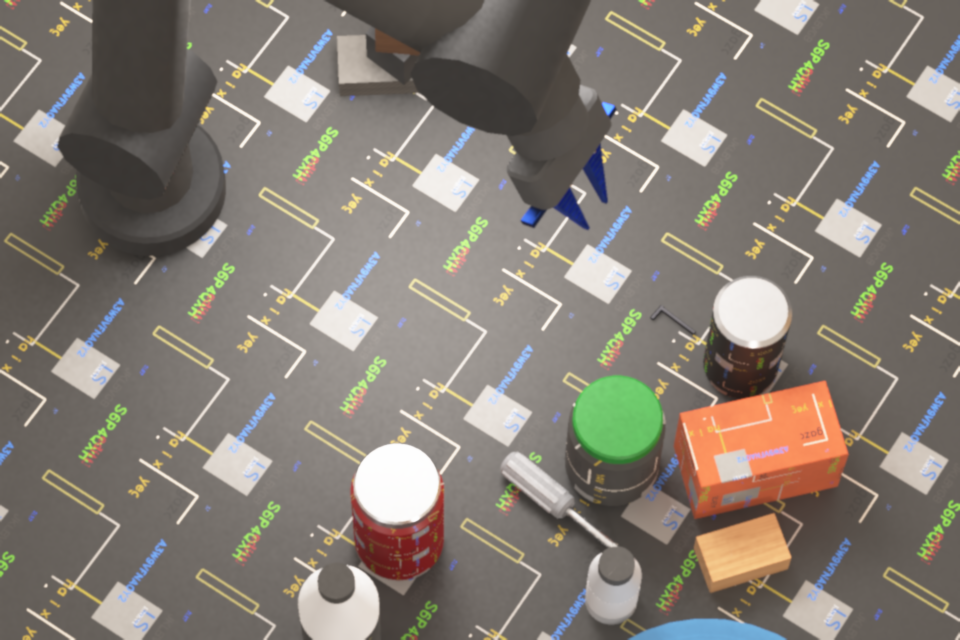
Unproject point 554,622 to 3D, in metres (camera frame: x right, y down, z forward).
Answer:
(0.063, 0.256, 2.603)

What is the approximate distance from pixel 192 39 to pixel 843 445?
714 millimetres

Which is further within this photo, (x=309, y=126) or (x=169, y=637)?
(x=309, y=126)

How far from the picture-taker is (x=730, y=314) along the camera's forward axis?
8.480ft

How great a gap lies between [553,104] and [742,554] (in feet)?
1.641

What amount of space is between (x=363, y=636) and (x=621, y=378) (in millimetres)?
311

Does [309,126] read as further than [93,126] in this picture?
Yes

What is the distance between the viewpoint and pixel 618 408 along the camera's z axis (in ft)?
8.403

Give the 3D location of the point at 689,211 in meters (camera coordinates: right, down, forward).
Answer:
(0.187, -0.097, 2.757)

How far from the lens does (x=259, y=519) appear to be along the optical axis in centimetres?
263.7

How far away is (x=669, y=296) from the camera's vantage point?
2.724 meters

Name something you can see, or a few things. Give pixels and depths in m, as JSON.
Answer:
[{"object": "block", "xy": [742, 553], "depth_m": 2.599}, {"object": "jar", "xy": [614, 440], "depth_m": 2.550}]

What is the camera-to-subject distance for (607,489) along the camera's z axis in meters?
2.603

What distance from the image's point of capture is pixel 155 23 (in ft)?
7.802

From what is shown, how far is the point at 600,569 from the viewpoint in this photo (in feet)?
8.278

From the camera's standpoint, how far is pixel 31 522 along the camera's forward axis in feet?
8.641

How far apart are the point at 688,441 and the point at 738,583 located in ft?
0.437
